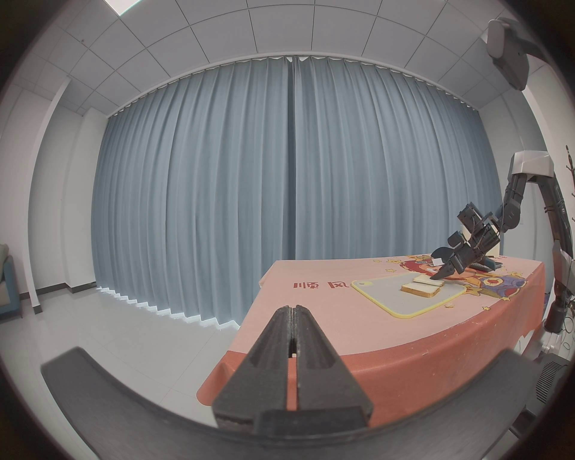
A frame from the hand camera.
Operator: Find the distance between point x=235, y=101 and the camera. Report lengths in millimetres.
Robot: 1225
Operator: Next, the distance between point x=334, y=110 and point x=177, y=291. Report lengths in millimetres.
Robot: 2281
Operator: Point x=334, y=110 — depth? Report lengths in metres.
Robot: 1.192
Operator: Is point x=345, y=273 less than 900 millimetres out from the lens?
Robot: yep
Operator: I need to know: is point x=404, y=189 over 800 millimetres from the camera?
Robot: yep
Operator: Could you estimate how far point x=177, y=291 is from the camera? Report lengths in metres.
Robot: 1.288
